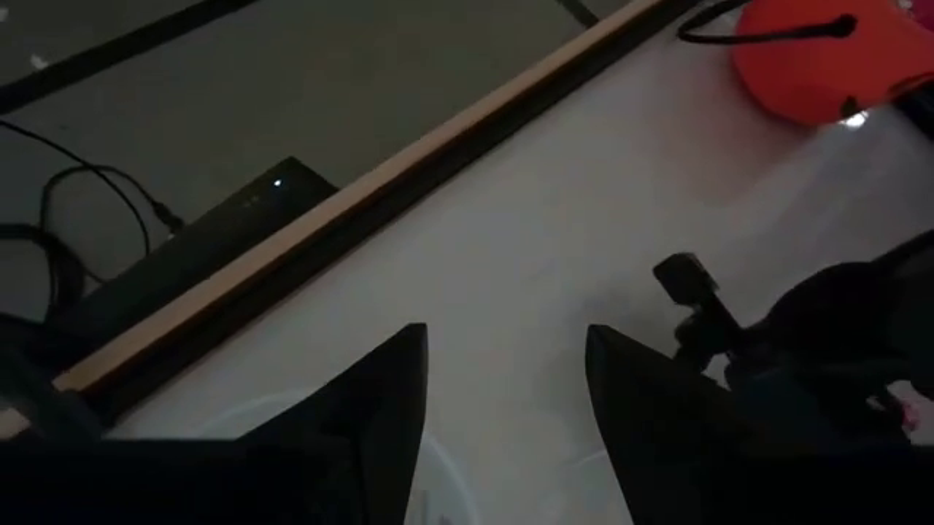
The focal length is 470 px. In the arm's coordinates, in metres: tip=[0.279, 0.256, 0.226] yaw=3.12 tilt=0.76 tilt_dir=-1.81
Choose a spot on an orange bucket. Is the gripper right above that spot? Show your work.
Orange bucket: pixel (832, 56)
Spot straight below the gripper: (419, 423)
Error right in the image ≈ 0.316 m
Error up in the image ≈ 0.283 m
Image right, in the arm's axes = (cos(yaw), sin(yaw)) = (cos(3.12), sin(3.12)) = (-1.000, 0.022)
Image up, in the arm's axes = (-sin(yaw), cos(yaw)) = (-0.022, -1.000)
Move = error right · image right + error up · image up = 0.316 · (-1.000, 0.022) + 0.283 · (-0.022, -1.000) = (-0.322, -0.276) m
Target = tip + move = (0.279, 0.256) + (-0.322, -0.276) = (-0.043, -0.020) m
Length of the move = √((-0.322)² + (-0.276)²) = 0.424 m
Lined up (within 0.02 m)? 0.424 ≥ 0.02, so no
